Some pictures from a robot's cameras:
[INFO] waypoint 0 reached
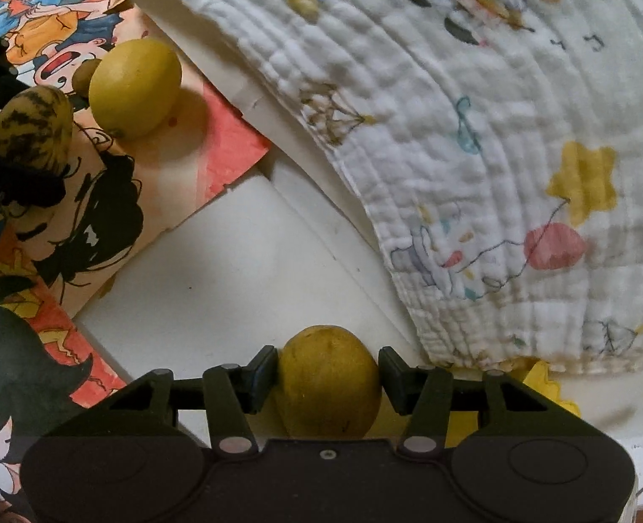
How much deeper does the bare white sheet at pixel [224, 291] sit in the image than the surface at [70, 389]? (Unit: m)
The bare white sheet at pixel [224, 291] sits deeper in the scene than the surface at [70, 389], by 0.065 meters.
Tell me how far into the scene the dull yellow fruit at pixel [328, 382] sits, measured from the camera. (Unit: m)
The depth of the dull yellow fruit at pixel [328, 382] is 0.126 meters.
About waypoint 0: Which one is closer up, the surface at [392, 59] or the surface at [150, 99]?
Of the two, the surface at [392, 59] and the surface at [150, 99], the one nearest the camera is the surface at [392, 59].
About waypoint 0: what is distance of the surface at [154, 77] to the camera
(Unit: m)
The depth of the surface at [154, 77] is 0.127 meters.
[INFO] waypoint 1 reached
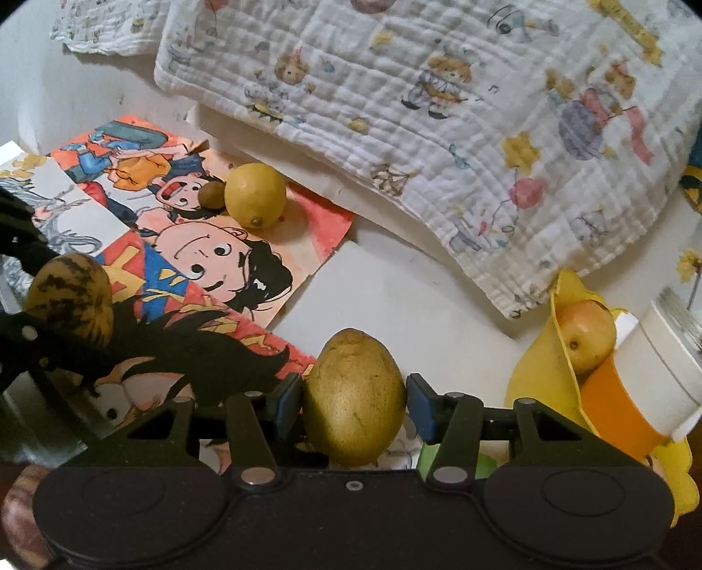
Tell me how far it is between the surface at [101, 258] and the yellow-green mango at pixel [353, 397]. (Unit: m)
The surface at [101, 258] and the yellow-green mango at pixel [353, 397] sit about 0.207 meters from each other.
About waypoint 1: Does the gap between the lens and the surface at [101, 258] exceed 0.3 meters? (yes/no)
no
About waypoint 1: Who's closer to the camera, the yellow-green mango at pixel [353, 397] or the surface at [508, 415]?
Of the yellow-green mango at pixel [353, 397] and the surface at [508, 415], the camera is closer to the surface at [508, 415].
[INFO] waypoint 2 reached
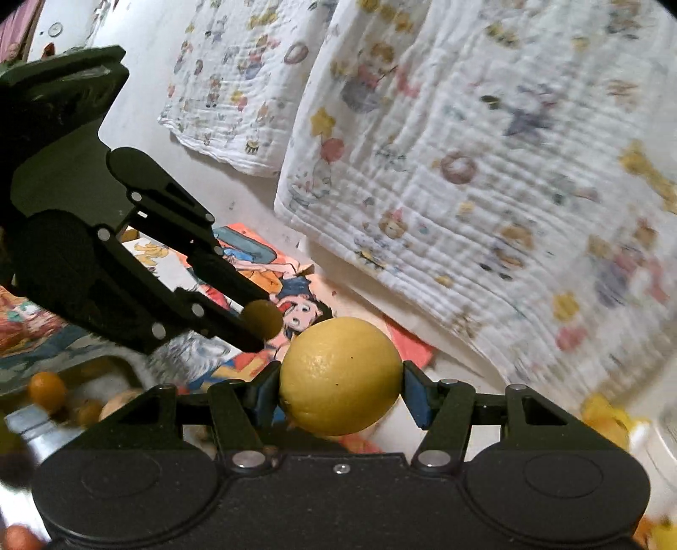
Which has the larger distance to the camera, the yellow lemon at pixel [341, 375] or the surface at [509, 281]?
Of the yellow lemon at pixel [341, 375] and the surface at [509, 281], the more distant from the viewpoint is the surface at [509, 281].
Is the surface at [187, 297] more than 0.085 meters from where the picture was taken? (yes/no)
yes
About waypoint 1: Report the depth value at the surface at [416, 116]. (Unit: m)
The scene depth at the surface at [416, 116] is 0.214 meters.
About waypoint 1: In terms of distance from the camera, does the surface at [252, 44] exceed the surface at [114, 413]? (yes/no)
yes
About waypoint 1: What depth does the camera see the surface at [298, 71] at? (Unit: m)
Seen from the camera, the surface at [298, 71] lies at a depth of 0.219 meters.
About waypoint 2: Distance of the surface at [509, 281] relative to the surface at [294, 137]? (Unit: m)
The distance separating the surface at [294, 137] and the surface at [509, 281] is roughly 0.268 meters.
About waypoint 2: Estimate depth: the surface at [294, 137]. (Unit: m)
The distance from the camera to the surface at [294, 137] comes out to 0.317 meters.
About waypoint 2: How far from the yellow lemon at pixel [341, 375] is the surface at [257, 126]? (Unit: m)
A straight line from the surface at [257, 126] to the yellow lemon at pixel [341, 375] would be 0.400 meters long.
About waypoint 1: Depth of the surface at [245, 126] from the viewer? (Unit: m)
The camera sees the surface at [245, 126] at a depth of 0.269 meters.
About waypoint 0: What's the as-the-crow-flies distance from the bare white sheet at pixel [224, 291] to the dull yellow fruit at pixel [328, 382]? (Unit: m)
A straight line from the bare white sheet at pixel [224, 291] to the dull yellow fruit at pixel [328, 382] would be 0.076 meters long.
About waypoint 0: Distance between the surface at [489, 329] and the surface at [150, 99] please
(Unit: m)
The straight-line distance between the surface at [489, 329] and the surface at [150, 99] is 0.211 meters.
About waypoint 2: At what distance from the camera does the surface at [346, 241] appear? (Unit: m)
The estimated depth of the surface at [346, 241] from the camera is 0.344 meters.
